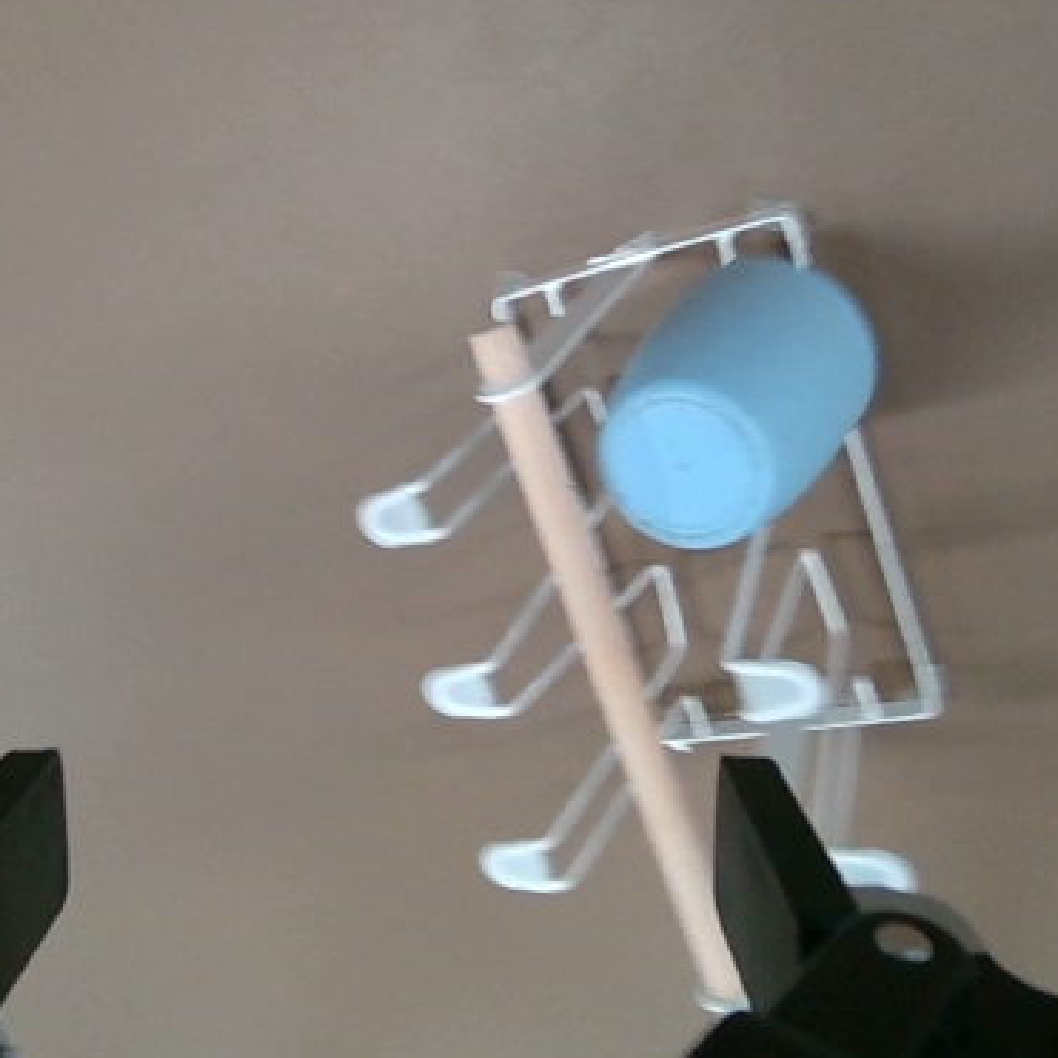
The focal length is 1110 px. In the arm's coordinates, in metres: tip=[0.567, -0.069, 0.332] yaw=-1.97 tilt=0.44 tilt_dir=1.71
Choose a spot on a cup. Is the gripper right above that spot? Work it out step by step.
Cup: pixel (737, 400)
Where the gripper would land: (652, 444)
Error right in the picture ~ 0.023 m
Error up in the picture ~ 0.015 m
Picture right, in the arm's axes = (cos(yaw), sin(yaw)) = (cos(-1.97), sin(-1.97)) = (-0.389, -0.921)
Picture up, in the arm's axes = (-sin(yaw), cos(yaw)) = (0.921, -0.389)
Move = error right * picture right + error up * picture up = 0.023 * (-0.389, -0.921) + 0.015 * (0.921, -0.389) = (0.005, -0.027) m
Goal = tip + move = (0.567, -0.069) + (0.005, -0.027) = (0.572, -0.096) m
Distance to move = sqrt(0.005**2 + (-0.027)**2) = 0.027 m
Lined up (within 0.02 m)? 0.027 >= 0.02, so no
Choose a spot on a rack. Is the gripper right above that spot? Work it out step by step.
Rack: pixel (905, 614)
Where the gripper would land: (652, 444)
Error right in the picture ~ 0.078 m
Error up in the picture ~ -0.125 m
Picture right, in the arm's axes = (cos(yaw), sin(yaw)) = (cos(-1.97), sin(-1.97)) = (-0.389, -0.921)
Picture up, in the arm's axes = (-sin(yaw), cos(yaw)) = (0.921, -0.389)
Move = error right * picture right + error up * picture up = 0.078 * (-0.389, -0.921) + (-0.125) * (0.921, -0.389) = (-0.145, -0.023) m
Goal = tip + move = (0.567, -0.069) + (-0.145, -0.023) = (0.422, -0.092) m
Distance to move = sqrt((-0.145)**2 + (-0.023)**2) = 0.147 m
Lined up (within 0.02 m)? 0.147 >= 0.02, so no
